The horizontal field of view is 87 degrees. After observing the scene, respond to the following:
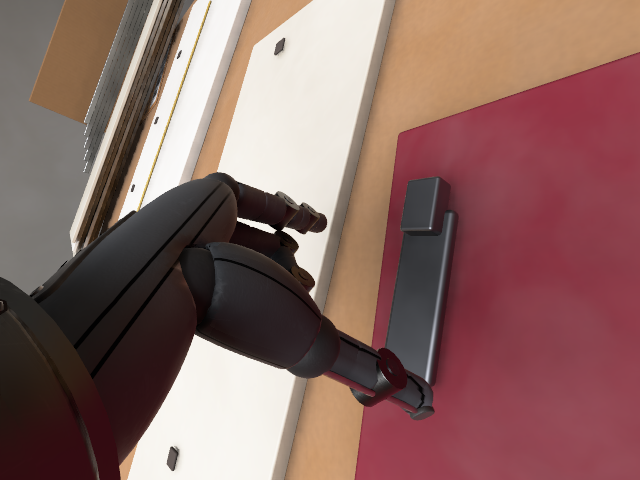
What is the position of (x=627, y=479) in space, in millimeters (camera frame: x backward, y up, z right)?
(-111, -79, 101)

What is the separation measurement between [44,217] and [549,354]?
75.06 inches

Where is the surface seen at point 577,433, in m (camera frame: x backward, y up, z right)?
(-0.123, -0.070, 0.094)

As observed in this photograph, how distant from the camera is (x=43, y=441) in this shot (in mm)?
39

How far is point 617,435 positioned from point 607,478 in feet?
0.05

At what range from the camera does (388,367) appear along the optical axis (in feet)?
0.35

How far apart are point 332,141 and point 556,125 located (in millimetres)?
152

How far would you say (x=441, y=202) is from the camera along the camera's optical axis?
0.17 metres

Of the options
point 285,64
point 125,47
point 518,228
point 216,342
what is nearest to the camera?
point 216,342

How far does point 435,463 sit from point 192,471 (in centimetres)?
23.1

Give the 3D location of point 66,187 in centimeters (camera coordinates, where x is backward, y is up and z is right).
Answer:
(-156.3, 24.3, -117.3)

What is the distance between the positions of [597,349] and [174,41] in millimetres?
1199

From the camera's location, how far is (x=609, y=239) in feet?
0.43

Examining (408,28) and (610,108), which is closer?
(610,108)

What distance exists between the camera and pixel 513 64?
0.19 m

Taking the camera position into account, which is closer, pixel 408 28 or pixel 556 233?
pixel 556 233

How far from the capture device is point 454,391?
158 millimetres

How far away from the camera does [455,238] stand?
175mm

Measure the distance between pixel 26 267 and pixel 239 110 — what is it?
157.4 cm

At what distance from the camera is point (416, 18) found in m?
0.26

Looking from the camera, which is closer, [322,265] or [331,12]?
[322,265]

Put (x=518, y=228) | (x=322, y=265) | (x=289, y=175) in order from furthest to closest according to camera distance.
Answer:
(x=289, y=175), (x=322, y=265), (x=518, y=228)

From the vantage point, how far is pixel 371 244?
22.8 centimetres
